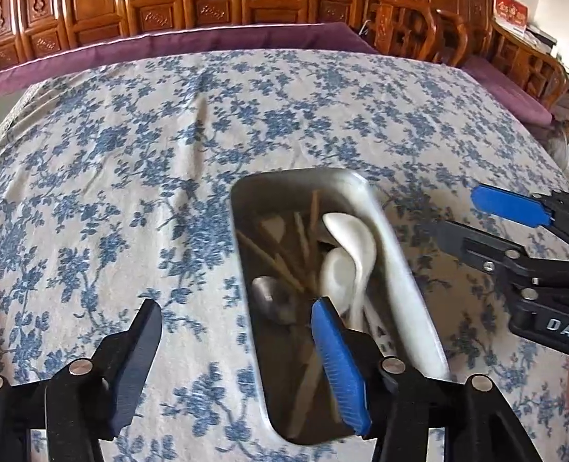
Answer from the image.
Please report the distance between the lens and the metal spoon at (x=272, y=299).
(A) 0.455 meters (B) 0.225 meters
(B) 0.225 meters

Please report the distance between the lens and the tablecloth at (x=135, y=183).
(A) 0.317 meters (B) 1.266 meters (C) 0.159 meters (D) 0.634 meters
(A) 0.317 meters

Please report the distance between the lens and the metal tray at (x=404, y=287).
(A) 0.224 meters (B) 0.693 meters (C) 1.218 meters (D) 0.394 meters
(A) 0.224 meters

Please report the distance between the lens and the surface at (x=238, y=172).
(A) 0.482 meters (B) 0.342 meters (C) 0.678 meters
(B) 0.342 meters

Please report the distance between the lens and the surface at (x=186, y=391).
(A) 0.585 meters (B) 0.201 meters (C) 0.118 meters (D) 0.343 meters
(B) 0.201 meters

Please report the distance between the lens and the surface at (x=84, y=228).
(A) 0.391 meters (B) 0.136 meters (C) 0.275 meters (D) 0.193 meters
(C) 0.275 meters

